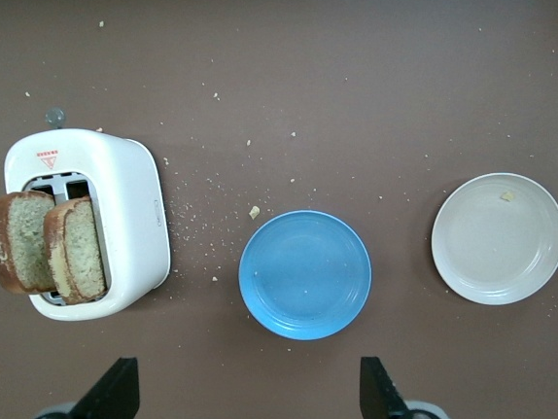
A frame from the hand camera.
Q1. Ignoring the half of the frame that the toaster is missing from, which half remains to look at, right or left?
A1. Left.

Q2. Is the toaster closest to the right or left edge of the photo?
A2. Left.

